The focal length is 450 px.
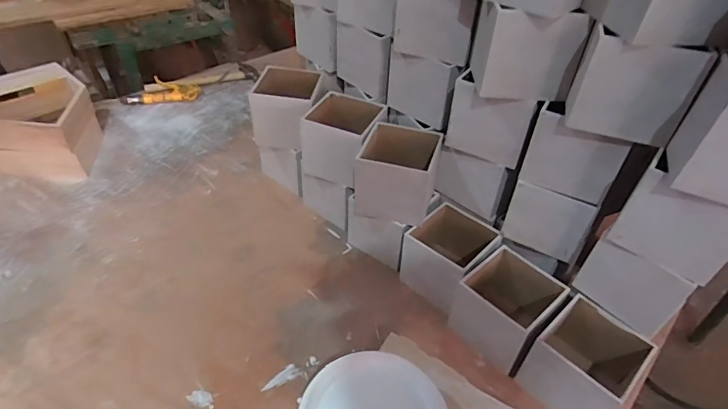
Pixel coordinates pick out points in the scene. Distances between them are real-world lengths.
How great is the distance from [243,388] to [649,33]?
0.631m

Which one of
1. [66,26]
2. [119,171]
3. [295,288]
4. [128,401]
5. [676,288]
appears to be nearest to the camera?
[676,288]

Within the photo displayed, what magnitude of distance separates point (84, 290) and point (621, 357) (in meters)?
0.790

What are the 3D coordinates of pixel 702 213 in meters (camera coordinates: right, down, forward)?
(0.350, 0.009, 0.455)

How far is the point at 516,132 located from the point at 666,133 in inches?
6.88

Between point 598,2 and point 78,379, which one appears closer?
point 598,2

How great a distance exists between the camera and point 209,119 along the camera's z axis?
109.7 centimetres

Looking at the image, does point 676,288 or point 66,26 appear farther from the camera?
point 66,26

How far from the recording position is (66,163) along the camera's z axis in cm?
87.9

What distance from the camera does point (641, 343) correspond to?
0.559m

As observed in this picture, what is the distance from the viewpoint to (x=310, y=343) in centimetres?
65.9

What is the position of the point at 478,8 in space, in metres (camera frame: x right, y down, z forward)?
(0.157, -0.268, 0.612)

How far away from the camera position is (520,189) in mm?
635

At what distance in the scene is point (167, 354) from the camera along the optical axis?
623 millimetres

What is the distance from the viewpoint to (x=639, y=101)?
500 millimetres

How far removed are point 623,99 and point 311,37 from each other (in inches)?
22.39

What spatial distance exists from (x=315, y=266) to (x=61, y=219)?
18.62 inches

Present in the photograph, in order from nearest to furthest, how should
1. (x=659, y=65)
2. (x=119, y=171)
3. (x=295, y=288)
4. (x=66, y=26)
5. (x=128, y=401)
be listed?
(x=659, y=65)
(x=128, y=401)
(x=295, y=288)
(x=119, y=171)
(x=66, y=26)

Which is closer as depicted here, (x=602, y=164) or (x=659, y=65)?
(x=659, y=65)

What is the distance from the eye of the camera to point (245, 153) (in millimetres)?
999

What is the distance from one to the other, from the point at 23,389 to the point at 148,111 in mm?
696

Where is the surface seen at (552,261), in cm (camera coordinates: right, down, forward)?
(28.4, 8.6, 66.7)

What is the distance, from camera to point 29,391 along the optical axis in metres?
0.586
